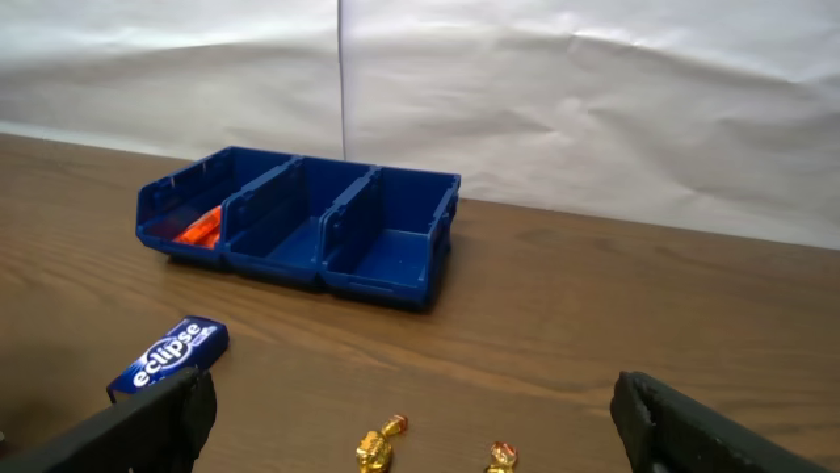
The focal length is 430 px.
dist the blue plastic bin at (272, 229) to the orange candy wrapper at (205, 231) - 6.7 centimetres
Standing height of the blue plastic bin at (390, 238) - 8.3 centimetres
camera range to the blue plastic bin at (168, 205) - 43.9 centimetres
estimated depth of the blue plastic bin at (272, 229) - 46.0 centimetres
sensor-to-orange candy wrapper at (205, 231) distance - 44.7 centimetres
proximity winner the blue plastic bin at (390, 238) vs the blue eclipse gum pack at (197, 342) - the blue eclipse gum pack
